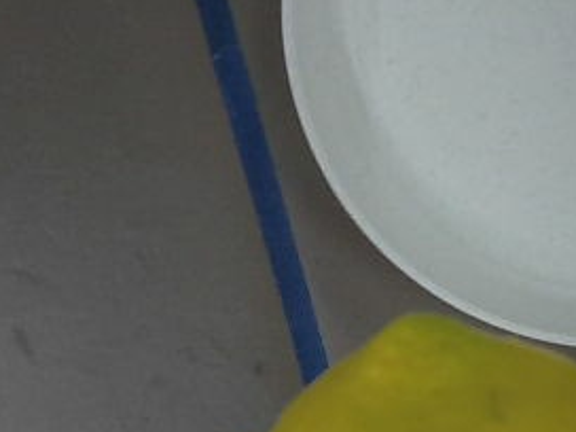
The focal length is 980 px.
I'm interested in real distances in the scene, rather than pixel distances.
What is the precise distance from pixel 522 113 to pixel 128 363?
155 millimetres

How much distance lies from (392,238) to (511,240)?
0.136 feet

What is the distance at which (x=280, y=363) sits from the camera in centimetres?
33.2

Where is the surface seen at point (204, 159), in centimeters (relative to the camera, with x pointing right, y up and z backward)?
(-2.6, 1.8, -32.1)

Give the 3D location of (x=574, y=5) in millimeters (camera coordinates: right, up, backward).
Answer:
(87, 64, -294)

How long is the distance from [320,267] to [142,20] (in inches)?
3.78

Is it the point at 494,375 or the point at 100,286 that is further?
the point at 100,286

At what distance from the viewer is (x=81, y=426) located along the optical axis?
1.131ft

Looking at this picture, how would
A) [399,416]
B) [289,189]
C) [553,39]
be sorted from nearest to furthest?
[399,416] → [553,39] → [289,189]

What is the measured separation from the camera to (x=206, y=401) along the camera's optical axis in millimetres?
338

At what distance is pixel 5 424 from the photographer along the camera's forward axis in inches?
13.68

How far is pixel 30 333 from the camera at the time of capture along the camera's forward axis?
34.0cm

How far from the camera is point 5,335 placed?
0.341m

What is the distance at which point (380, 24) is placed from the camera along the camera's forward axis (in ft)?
0.982

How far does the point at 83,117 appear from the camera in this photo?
0.322 m

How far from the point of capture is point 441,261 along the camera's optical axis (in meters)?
0.299

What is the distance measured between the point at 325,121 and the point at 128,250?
3.29 inches

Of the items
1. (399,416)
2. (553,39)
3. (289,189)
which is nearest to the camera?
(399,416)

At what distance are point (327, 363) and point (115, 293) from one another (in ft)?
0.243

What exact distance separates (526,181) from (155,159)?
11.8cm

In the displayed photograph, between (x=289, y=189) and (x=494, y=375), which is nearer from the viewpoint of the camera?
(x=494, y=375)

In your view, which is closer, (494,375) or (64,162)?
(494,375)

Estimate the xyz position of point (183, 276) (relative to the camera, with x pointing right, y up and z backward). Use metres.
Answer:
(-0.034, -0.020, -0.330)
